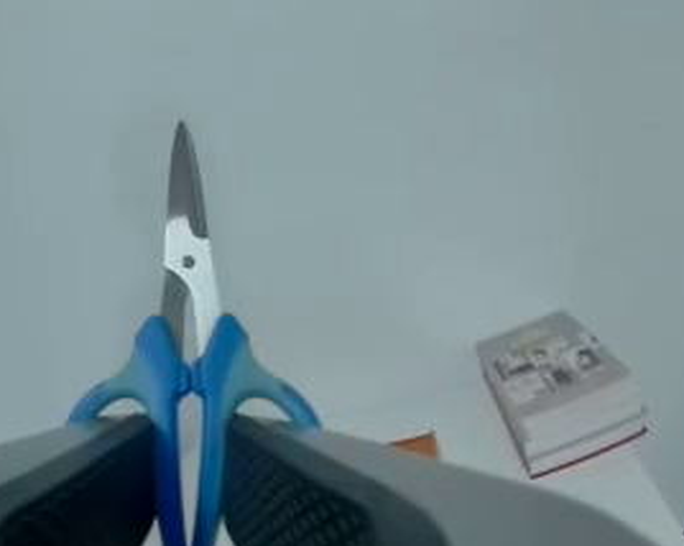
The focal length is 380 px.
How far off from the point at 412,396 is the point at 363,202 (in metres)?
0.38

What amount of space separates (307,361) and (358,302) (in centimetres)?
15.7

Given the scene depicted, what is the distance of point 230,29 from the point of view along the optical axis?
60.3 cm

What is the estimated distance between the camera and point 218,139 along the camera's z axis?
2.168 ft

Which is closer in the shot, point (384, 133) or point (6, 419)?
point (384, 133)

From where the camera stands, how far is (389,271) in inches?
27.81

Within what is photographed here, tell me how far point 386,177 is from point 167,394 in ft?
1.99

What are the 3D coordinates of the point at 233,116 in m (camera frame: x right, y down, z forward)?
(-0.185, -0.287, 0.649)

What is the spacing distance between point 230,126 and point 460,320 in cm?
53.8

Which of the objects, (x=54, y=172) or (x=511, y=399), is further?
(x=54, y=172)

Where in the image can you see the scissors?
[187, 350]

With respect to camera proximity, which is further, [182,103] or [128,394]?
[182,103]

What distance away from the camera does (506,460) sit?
0.56m

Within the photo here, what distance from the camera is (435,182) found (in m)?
0.66

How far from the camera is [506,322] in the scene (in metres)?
0.71

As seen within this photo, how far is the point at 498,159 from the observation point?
2.108ft

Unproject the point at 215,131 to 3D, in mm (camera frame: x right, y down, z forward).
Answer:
(-222, -264, 658)

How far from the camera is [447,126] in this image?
63.4 centimetres
